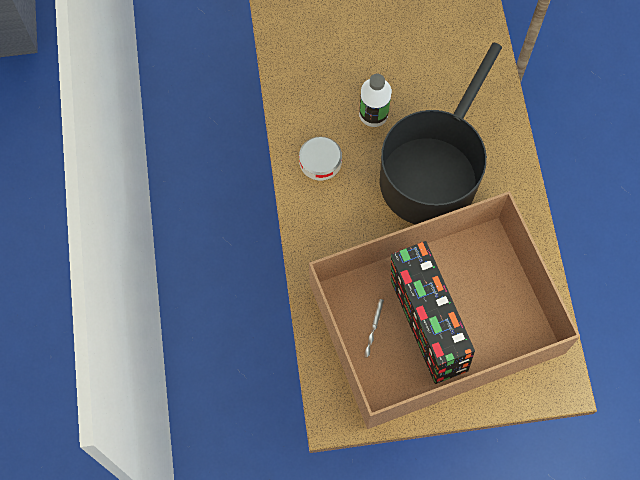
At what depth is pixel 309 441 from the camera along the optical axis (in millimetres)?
1914

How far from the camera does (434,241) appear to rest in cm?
205.0

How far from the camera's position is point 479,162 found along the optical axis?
6.712 ft

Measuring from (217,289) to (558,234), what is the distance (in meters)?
0.895

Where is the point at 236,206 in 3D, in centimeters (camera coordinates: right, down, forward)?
(-21.9, -8.8, 276.4)

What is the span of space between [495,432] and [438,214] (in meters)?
0.779

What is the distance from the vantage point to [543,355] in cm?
190.0

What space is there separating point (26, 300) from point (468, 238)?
121.6 cm

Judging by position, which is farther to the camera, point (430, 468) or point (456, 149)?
point (430, 468)

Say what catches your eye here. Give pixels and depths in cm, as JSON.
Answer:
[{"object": "pot", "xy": [435, 157], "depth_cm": 211.4}, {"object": "box", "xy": [431, 312], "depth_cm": 183.1}]

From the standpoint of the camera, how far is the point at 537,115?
2.861m

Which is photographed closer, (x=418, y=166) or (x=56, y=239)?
(x=418, y=166)

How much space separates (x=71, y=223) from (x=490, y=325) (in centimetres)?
80.6

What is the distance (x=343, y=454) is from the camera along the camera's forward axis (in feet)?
8.310

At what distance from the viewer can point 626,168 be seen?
2805 mm

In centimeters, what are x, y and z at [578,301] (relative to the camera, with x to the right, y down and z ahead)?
(65.7, 15.6, 267.2)

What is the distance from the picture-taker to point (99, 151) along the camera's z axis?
1.983m

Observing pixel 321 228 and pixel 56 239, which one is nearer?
pixel 321 228
